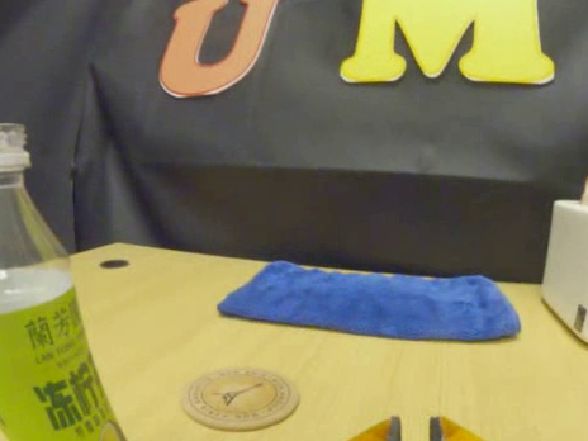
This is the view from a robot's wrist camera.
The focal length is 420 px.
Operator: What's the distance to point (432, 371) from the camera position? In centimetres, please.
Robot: approx. 31.2 cm
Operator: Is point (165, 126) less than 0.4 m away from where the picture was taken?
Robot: no
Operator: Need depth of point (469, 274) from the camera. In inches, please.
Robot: approx. 22.7 in
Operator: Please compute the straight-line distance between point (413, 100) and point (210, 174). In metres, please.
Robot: approx. 0.411 m
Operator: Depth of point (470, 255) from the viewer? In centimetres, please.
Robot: approx. 57.1 cm
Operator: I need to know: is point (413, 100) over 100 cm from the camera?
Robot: no
